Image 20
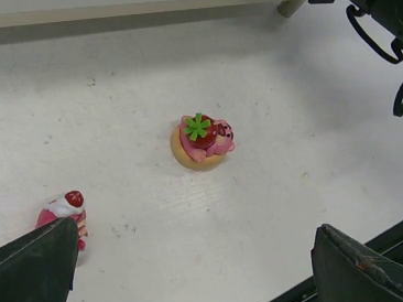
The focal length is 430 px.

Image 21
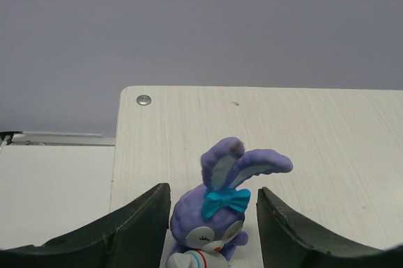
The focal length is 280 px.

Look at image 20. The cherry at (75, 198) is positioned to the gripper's left.
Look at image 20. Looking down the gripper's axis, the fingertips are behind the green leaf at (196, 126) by 209 mm.
